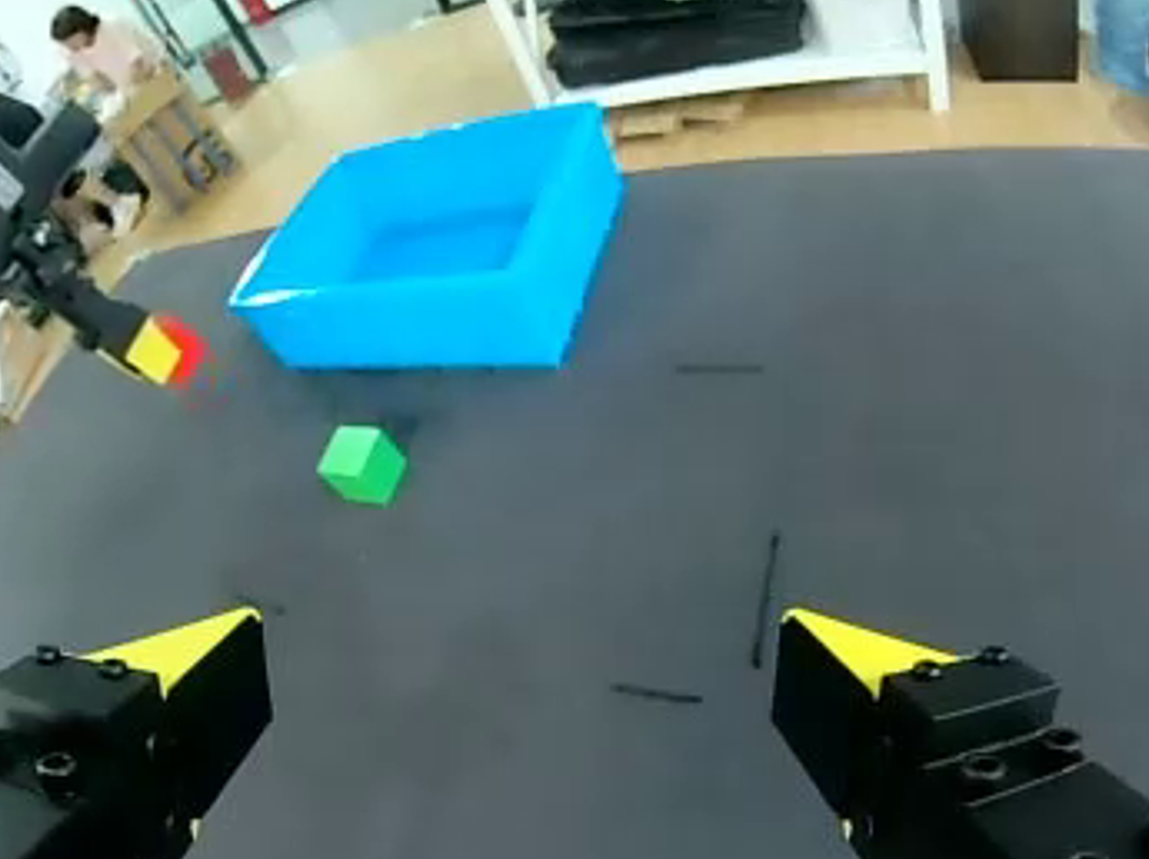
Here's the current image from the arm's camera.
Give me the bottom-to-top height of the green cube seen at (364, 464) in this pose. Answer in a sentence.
Its top is 1.0 in up.
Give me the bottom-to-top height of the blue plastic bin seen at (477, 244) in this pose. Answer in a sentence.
It's 2.8 in tall.
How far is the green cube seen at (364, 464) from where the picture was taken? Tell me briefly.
Looks like 14.0 in.
